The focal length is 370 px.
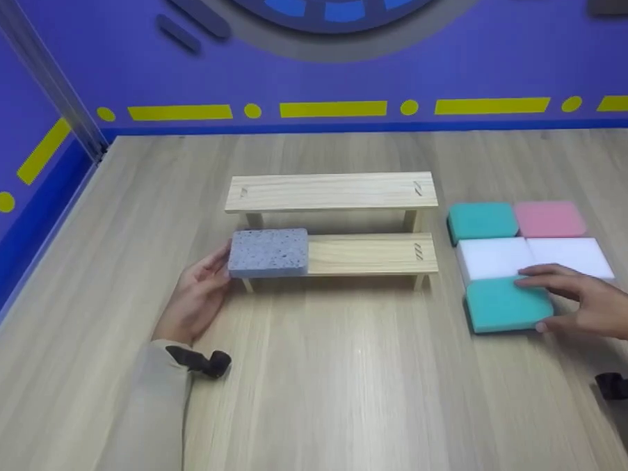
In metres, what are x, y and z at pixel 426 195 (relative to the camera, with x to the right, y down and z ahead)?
(0.157, -0.056, 0.507)

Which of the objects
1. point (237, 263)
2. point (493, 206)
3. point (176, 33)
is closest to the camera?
point (237, 263)

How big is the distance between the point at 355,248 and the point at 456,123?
40.7cm

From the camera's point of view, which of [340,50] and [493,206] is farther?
[340,50]

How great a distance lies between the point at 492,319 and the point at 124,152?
0.763 metres

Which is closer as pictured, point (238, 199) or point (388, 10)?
point (238, 199)

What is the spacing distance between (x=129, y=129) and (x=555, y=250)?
850mm

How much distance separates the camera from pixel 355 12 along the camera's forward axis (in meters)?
0.601

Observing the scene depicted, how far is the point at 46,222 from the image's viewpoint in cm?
73.9

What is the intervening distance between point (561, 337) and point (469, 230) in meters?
0.190

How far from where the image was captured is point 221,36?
25.58 inches

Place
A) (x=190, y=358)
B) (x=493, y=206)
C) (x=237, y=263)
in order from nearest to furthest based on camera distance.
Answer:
(x=190, y=358), (x=237, y=263), (x=493, y=206)

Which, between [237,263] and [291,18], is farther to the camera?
[291,18]

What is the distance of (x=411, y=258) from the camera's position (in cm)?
51.8

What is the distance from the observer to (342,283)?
1.841ft

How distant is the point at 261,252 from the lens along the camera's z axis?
0.515 m

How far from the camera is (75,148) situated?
81.3 centimetres

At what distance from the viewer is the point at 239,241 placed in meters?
0.531

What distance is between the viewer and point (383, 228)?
622 millimetres

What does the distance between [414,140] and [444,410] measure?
51.5 centimetres

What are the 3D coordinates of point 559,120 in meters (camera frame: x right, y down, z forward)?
(0.493, -0.231, 0.718)

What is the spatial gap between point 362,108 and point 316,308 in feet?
1.397

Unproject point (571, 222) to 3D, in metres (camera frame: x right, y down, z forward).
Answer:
(0.402, -0.020, 0.559)
